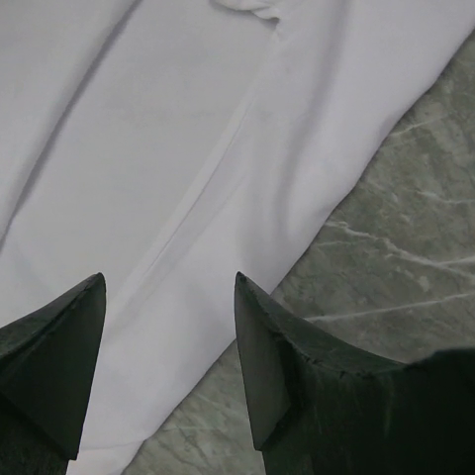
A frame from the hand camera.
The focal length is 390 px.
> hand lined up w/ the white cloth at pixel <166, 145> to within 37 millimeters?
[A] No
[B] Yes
B
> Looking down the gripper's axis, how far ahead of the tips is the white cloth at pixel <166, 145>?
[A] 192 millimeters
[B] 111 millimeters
B
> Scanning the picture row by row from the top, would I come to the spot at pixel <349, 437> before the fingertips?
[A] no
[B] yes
A
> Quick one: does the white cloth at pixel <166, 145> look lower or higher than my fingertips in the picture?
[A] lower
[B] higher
B
